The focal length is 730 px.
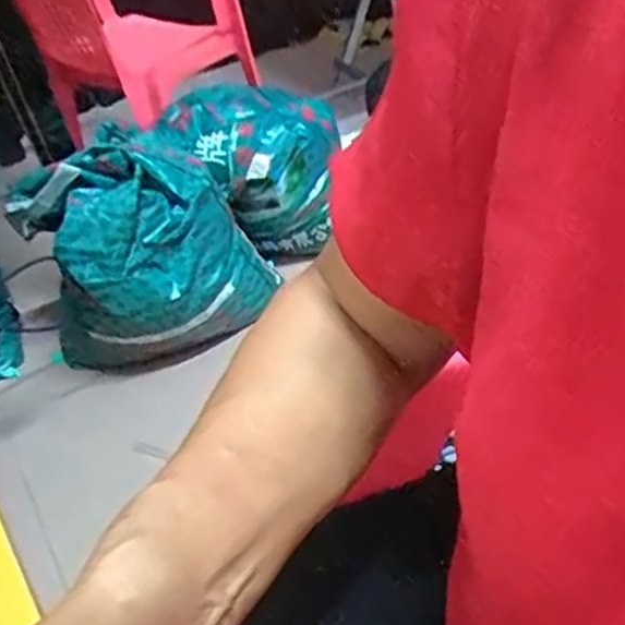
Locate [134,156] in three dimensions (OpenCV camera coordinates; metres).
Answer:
(-0.250, -0.220, 1.096)

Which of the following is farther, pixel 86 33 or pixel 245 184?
pixel 86 33

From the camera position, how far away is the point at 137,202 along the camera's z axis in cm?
109.5

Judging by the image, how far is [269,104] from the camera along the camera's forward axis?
128.4 centimetres

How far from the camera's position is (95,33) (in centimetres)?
143.8

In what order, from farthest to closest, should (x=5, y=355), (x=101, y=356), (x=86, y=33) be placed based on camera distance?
(x=86, y=33)
(x=5, y=355)
(x=101, y=356)

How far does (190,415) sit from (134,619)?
3.879 ft

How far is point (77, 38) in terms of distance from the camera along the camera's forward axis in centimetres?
137.3

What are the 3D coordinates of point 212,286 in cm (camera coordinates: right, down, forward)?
(-15.7, -4.0, 118.8)

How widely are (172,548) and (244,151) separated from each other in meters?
1.109

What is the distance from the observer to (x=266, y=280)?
1.317 metres

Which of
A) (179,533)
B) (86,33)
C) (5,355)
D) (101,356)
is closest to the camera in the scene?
(179,533)

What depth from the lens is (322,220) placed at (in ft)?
4.417

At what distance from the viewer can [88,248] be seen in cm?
105.0

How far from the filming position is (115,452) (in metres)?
1.279

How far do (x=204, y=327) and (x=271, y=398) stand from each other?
37.15 inches

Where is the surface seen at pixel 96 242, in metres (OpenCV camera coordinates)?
(-0.294, -0.094, 1.052)

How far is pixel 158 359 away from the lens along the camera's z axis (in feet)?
3.924

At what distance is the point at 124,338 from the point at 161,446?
28.8cm

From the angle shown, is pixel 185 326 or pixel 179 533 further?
pixel 185 326

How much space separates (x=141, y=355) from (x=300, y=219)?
376 millimetres

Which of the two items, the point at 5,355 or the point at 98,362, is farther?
the point at 5,355

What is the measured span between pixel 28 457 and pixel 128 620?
3.604ft
